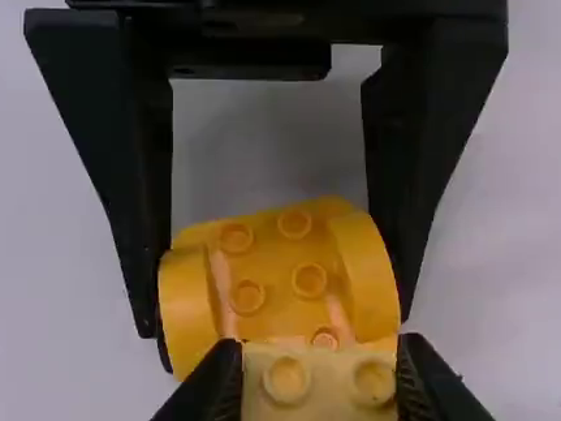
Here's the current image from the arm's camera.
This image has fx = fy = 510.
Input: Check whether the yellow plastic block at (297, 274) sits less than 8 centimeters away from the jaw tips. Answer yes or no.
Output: yes
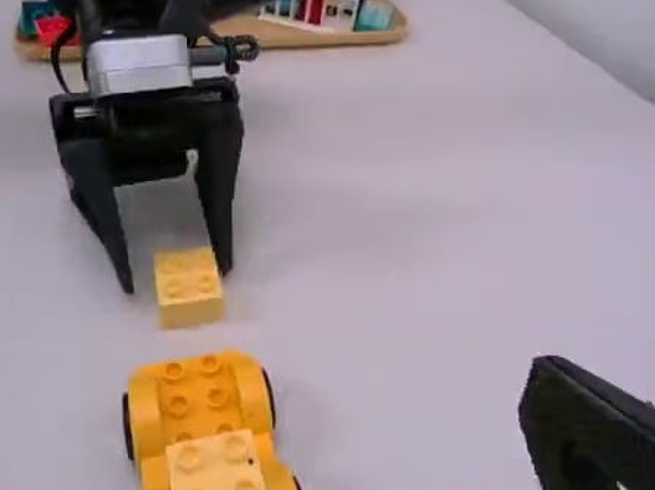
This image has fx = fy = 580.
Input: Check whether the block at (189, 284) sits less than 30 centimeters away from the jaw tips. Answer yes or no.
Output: yes
